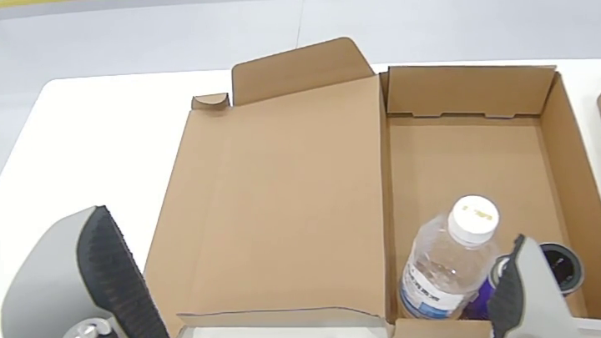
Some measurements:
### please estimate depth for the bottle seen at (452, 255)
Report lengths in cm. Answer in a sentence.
From where the picture was taken, the bottle seen at (452, 255) is about 28.8 centimeters away.

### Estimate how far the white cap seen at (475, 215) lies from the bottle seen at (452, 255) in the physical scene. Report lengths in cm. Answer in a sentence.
Measured in 3D, the distance from the bottle seen at (452, 255) to the white cap seen at (475, 215) is 3.8 centimeters.

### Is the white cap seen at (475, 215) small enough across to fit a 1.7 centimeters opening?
nope

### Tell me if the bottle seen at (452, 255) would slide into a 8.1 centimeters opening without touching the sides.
yep

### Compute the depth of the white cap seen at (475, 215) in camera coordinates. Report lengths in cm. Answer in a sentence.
Seen from the camera, the white cap seen at (475, 215) lies at a depth of 26.2 centimeters.

